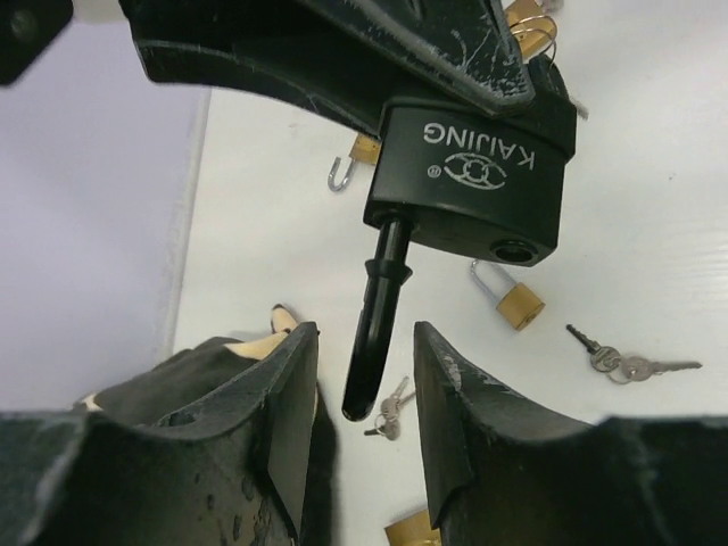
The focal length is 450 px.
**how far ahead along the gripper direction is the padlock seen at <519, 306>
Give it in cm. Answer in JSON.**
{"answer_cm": 12.1}

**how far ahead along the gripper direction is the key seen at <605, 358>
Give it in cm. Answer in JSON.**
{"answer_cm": 7.1}

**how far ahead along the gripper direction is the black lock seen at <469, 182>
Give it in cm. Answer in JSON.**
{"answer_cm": 0.8}

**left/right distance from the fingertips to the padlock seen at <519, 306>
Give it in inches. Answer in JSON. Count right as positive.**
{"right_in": 4.7}

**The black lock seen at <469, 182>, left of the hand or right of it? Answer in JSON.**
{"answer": "right"}

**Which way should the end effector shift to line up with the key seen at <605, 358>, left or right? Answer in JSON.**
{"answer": "right"}

